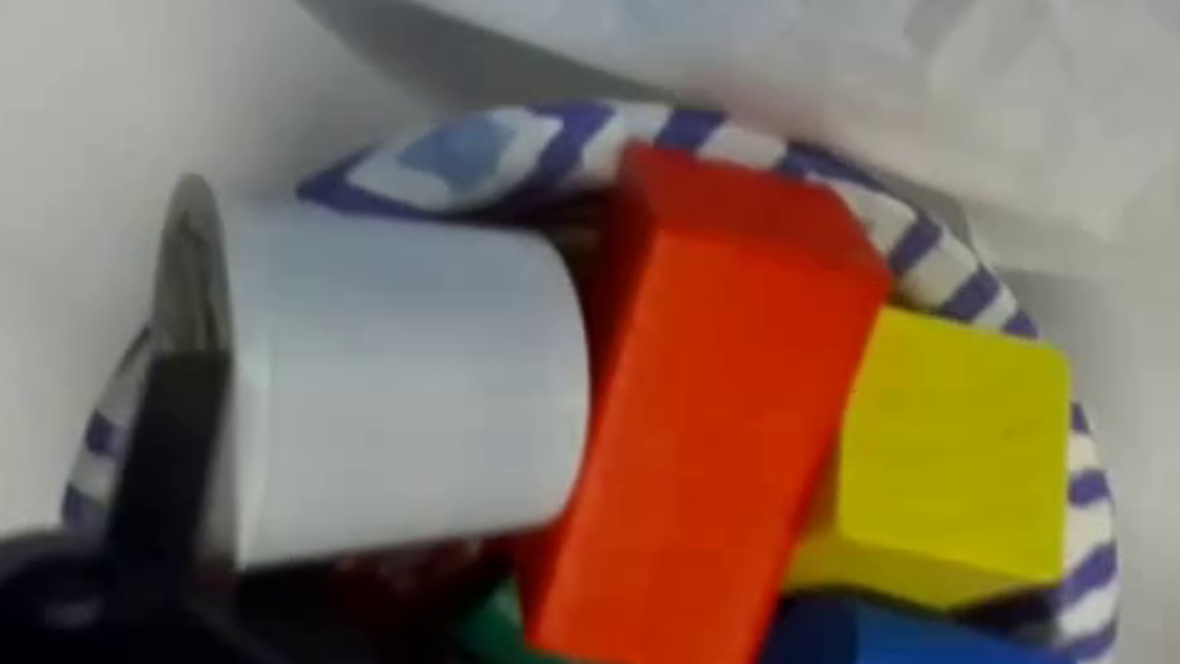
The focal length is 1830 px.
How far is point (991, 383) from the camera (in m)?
0.23
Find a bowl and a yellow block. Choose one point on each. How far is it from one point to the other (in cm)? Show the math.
Bowl: pixel (490, 163), depth ≈ 22.4 cm
Yellow block: pixel (951, 445), depth ≈ 22.4 cm
Offset in the image plane ≈ 6.6 cm
Depth offset = 22.4 − 22.4 = 0.0 cm
Total distance = √(offset in the image plane² + depth offset²) = √(6.6² + 0.0²) = 6.6 cm
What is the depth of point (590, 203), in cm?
23.1
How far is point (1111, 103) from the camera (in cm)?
23.6
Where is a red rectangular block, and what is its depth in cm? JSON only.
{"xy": [712, 423], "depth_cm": 21.2}
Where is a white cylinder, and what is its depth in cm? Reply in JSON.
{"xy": [402, 388], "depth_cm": 19.5}
